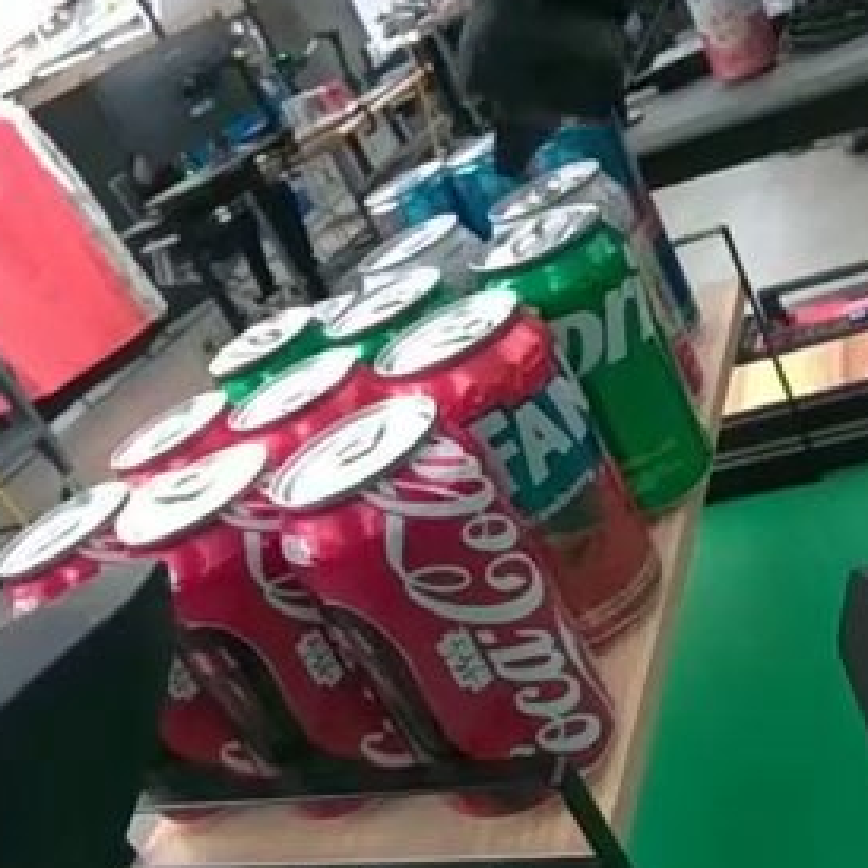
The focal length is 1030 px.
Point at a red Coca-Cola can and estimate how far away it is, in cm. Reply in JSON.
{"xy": [419, 559], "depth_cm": 27.2}
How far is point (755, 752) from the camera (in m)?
0.488
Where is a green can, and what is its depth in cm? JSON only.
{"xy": [559, 261], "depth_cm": 37.6}
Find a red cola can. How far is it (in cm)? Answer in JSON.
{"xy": [293, 692], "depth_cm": 32.3}
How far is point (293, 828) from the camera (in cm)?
35.0
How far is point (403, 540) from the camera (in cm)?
27.0
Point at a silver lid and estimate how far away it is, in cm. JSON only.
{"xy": [188, 495], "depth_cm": 32.1}
